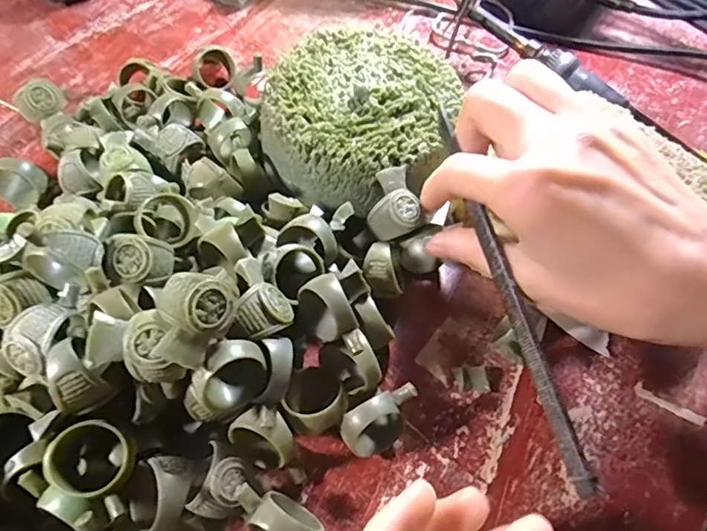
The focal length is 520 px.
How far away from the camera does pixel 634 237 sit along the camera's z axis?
0.537 feet

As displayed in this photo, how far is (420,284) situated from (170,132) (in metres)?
0.151

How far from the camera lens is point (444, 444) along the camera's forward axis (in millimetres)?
211

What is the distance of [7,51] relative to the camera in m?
0.343

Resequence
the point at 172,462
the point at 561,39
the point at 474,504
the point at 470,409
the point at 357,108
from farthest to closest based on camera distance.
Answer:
the point at 561,39, the point at 357,108, the point at 470,409, the point at 172,462, the point at 474,504

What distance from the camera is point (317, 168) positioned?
24.7 centimetres

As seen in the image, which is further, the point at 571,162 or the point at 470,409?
the point at 470,409

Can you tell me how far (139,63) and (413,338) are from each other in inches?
8.92

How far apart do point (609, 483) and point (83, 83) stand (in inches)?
14.23

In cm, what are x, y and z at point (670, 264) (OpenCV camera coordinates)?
(10.0, 0.0, 16.3)

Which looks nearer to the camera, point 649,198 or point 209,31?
point 649,198

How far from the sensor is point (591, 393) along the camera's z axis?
0.734 ft

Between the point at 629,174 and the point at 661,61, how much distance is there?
0.233m

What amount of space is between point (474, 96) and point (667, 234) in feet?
0.279

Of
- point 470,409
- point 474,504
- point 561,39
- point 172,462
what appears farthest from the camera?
point 561,39

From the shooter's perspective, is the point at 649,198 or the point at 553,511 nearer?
the point at 649,198

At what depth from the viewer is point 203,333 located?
170mm

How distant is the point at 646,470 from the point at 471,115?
0.158 metres

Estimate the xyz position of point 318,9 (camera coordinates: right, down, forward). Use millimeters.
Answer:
(-26, -187, 377)

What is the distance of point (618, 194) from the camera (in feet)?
0.547

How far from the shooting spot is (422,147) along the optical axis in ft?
0.803

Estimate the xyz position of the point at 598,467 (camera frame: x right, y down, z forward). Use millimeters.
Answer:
(98, 81, 207)

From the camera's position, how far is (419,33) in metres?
0.366
